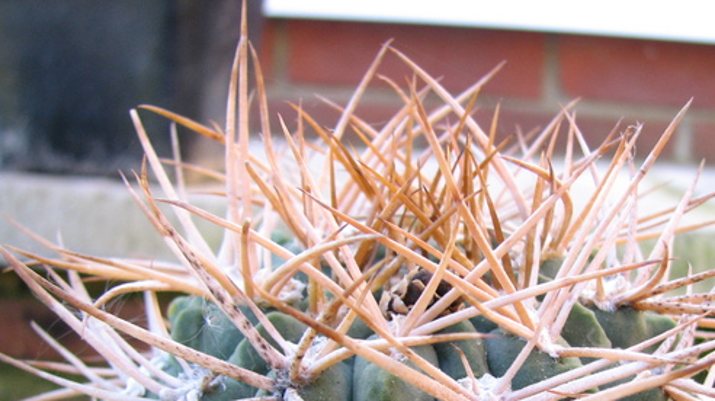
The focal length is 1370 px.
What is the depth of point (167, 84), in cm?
82.6
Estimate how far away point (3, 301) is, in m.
0.83
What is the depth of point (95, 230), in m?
0.81
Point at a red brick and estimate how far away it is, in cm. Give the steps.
Location: (425, 50)
Opposite edges: (291, 47), (541, 61)
Size in the image = sqrt((541 - 291)^2 + (61 - 47)^2) = 250 px
Actual size: about 21.0 cm
Depth = focal length * actual size / size in the image = 1370 * 21.0 / 250 = 115.1 cm
